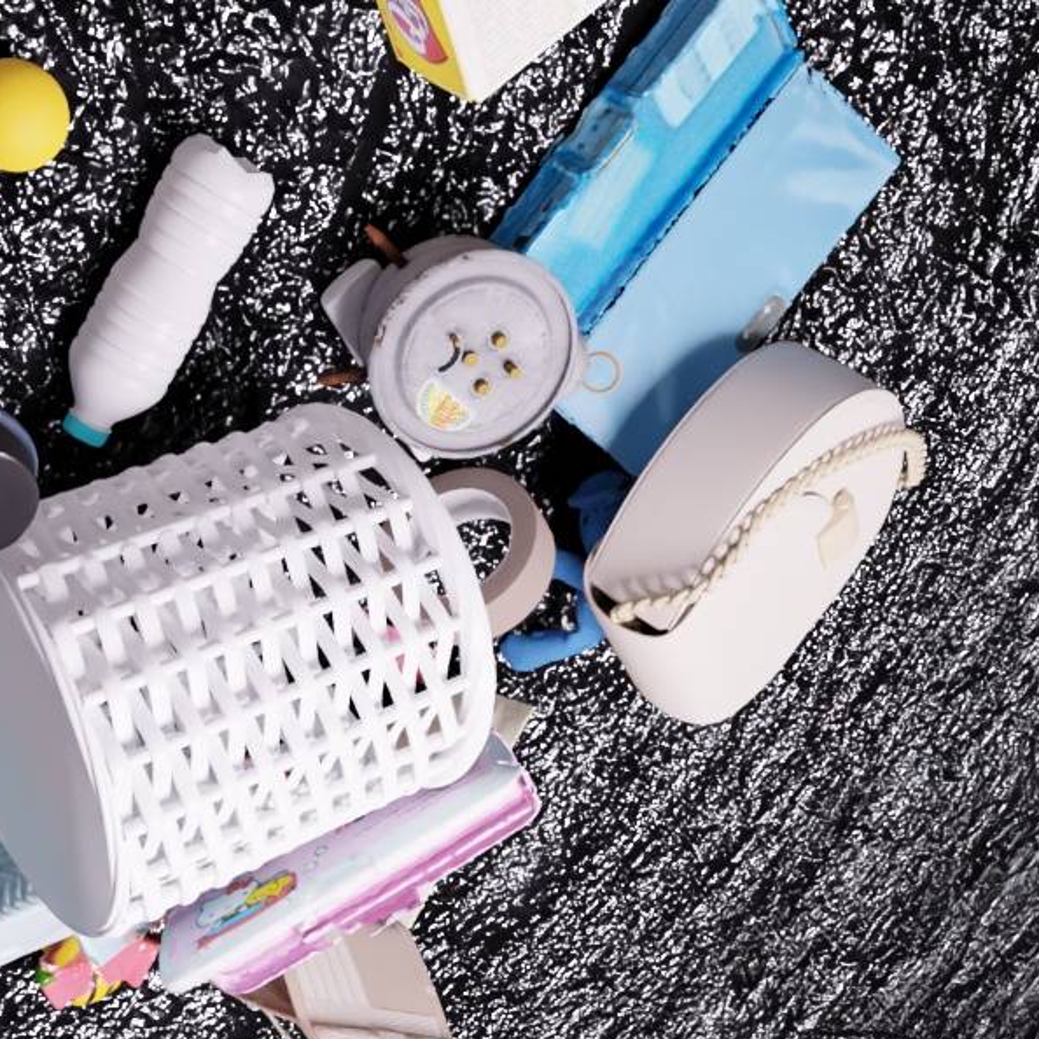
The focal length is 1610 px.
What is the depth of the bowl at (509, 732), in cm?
95.4
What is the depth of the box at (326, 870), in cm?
80.8
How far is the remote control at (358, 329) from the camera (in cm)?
81.2
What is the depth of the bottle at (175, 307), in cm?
68.0
